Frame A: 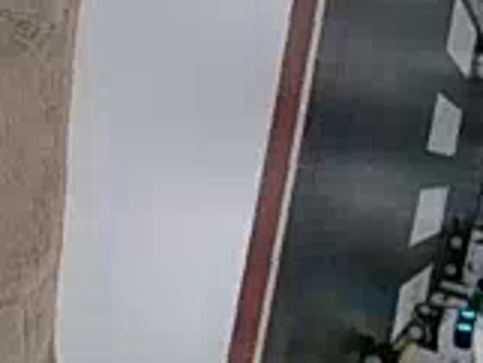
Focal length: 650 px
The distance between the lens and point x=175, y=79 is 38 cm.
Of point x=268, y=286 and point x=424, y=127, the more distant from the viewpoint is point x=424, y=127.
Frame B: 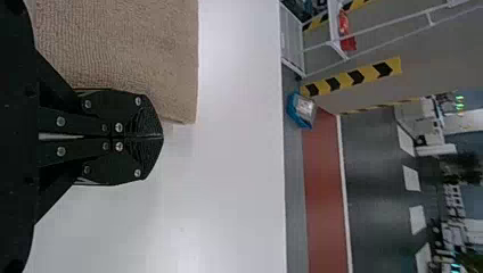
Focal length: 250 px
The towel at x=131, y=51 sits 23 cm from the camera.
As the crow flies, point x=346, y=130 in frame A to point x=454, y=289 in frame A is 579 cm.
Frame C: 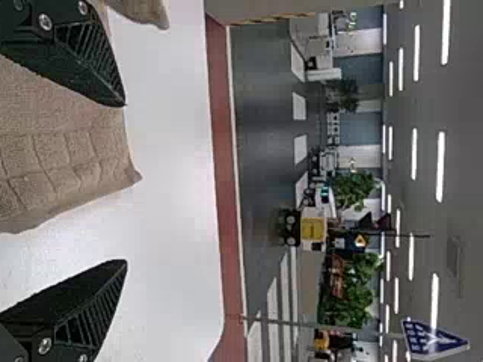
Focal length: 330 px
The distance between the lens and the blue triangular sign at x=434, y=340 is 270 cm.
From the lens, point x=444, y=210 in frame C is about 561 cm away.
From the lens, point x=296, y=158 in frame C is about 689 cm away.
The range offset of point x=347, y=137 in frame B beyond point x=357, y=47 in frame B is 157 cm.
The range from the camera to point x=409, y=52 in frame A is 502 cm.
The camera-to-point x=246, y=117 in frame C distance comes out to 372 cm.
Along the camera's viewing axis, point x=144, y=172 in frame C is 42 cm out.
